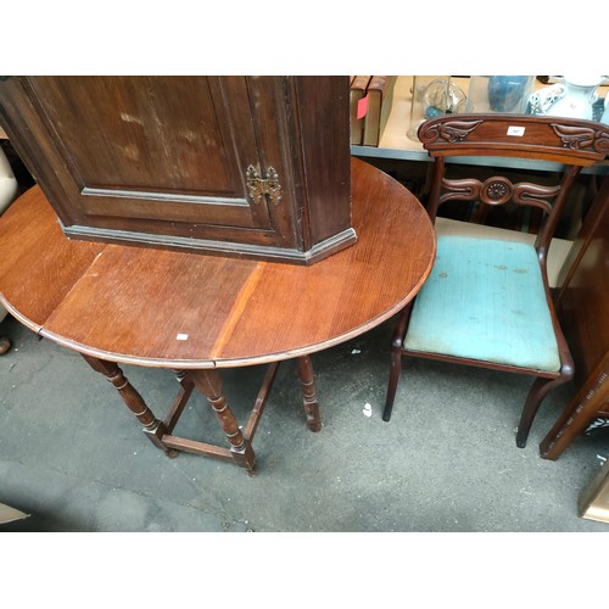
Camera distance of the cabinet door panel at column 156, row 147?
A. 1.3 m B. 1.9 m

A. 1.3 m

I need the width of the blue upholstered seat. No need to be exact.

0.4 m

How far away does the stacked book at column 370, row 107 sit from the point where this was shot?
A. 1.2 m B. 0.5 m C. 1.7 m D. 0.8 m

C. 1.7 m

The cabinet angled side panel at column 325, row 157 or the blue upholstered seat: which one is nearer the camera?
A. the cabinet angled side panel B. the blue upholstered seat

A. the cabinet angled side panel

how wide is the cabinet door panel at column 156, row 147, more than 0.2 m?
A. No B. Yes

B. Yes

